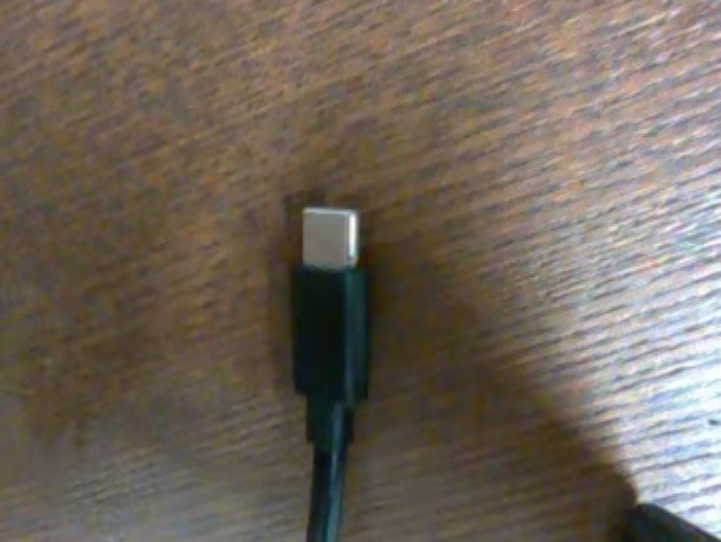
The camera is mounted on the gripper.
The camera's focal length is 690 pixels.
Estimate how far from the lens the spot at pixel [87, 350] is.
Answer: Around 101 mm
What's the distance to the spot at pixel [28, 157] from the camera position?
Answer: Around 95 mm
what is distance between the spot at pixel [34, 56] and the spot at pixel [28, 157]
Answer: Around 14 mm
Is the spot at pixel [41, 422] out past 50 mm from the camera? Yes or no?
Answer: Yes
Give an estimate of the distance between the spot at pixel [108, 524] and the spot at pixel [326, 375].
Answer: Around 47 mm
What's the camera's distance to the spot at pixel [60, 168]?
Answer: Around 95 mm
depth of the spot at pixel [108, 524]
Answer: Around 108 mm
